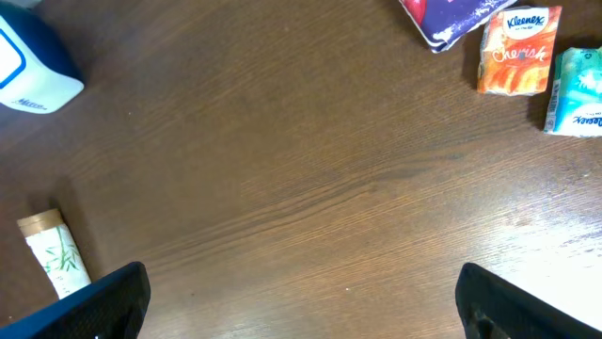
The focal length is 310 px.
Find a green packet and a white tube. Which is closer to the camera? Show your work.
Green packet: at (574, 119), depth ≈ 27.9 cm
White tube: at (44, 230), depth ≈ 42.5 cm
Compare the depths: 27.9 < 42.5
Closer: green packet
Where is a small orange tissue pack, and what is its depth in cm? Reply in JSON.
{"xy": [517, 45], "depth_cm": 27.7}
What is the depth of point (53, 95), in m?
0.41
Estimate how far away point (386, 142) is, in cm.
33.8
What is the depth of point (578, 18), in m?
0.28
